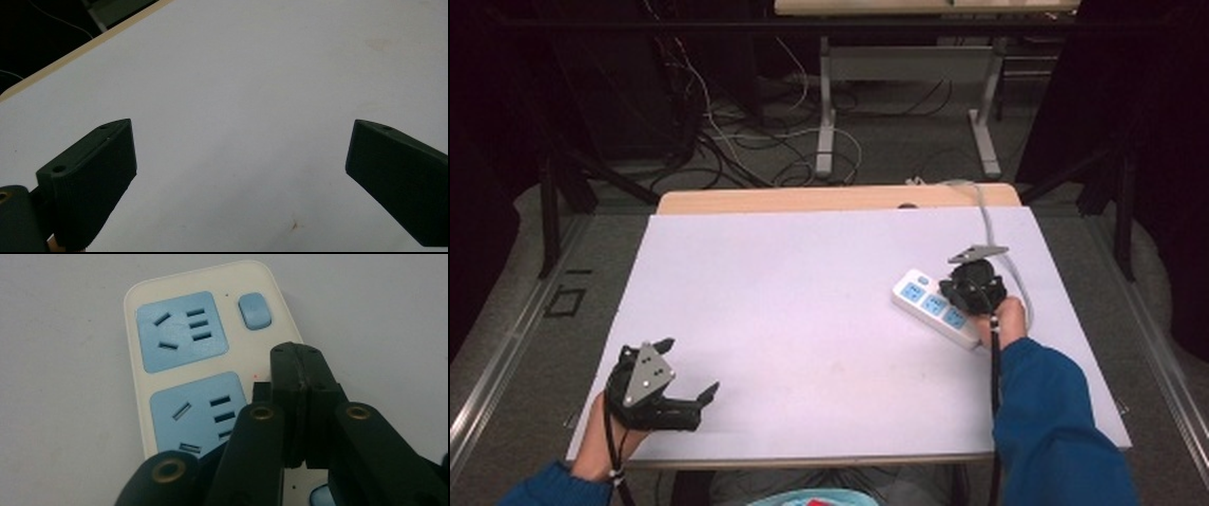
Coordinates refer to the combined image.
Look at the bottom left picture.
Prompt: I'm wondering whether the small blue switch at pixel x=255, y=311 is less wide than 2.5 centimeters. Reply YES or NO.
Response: YES.

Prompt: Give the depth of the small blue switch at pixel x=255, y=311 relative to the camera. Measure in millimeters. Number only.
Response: 127

